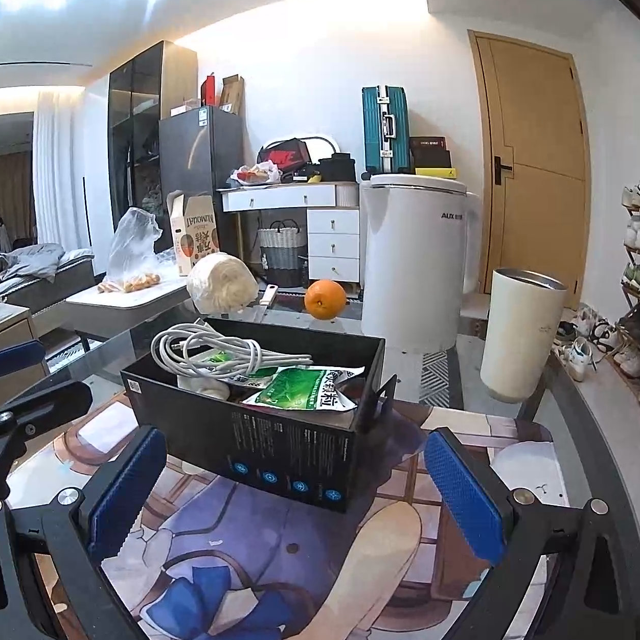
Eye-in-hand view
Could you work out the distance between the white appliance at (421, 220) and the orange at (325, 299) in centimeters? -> About 19.1 cm.
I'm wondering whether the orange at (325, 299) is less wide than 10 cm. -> Yes.
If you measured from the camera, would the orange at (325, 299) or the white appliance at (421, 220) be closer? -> The white appliance.
